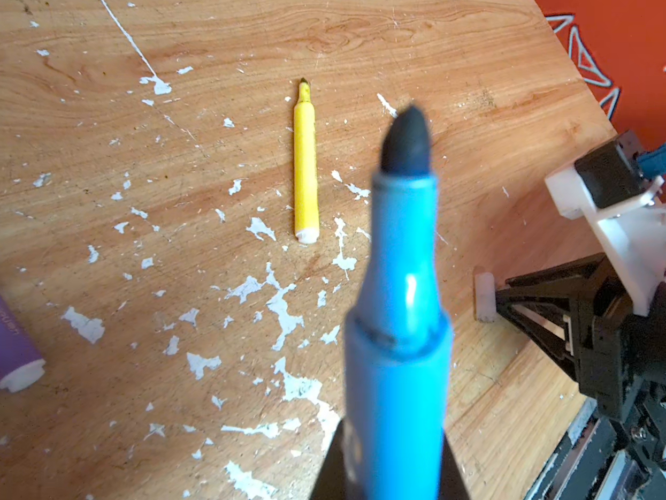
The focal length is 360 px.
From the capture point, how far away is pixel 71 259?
20.0cm

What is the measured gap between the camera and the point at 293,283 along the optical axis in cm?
23.5

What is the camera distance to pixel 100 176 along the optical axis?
0.708 ft

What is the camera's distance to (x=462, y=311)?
0.27m

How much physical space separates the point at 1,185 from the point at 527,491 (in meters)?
0.36

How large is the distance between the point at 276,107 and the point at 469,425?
25.4cm

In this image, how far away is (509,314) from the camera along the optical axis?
27.4 centimetres

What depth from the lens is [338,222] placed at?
259 millimetres

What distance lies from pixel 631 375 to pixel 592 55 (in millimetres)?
549

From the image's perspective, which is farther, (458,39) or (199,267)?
(458,39)

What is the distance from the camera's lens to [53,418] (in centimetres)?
18.1

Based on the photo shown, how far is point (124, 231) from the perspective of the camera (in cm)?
21.2

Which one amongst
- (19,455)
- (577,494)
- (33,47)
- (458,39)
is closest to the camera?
(19,455)

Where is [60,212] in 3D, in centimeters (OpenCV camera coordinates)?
(-13.7, -1.9, 20.5)

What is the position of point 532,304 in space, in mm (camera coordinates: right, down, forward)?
(147, 37, 249)

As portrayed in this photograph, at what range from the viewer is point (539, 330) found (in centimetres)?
25.4

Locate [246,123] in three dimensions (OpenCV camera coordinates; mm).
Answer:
(-58, -83, 257)

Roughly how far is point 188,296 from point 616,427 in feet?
1.19

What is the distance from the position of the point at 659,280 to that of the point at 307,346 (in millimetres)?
218

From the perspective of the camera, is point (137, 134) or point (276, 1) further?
point (276, 1)

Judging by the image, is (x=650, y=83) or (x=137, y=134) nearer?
(x=137, y=134)

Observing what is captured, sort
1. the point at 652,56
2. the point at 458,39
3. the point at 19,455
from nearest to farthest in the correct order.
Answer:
1. the point at 19,455
2. the point at 458,39
3. the point at 652,56

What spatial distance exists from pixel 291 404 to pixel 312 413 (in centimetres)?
1.3
